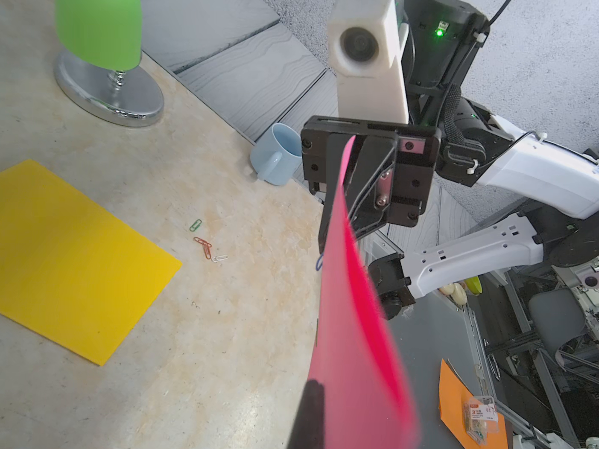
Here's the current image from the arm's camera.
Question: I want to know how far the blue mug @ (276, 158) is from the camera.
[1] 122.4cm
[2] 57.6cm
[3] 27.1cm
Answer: 2

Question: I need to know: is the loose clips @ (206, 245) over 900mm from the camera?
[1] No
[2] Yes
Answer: 1

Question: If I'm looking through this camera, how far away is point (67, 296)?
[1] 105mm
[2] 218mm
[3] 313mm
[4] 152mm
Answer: 3

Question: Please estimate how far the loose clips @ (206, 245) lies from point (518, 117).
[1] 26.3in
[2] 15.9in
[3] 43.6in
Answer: 1

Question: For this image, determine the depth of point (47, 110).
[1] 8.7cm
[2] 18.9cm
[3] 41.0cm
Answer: 3

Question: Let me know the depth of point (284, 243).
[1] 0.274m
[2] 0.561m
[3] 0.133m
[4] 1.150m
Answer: 2

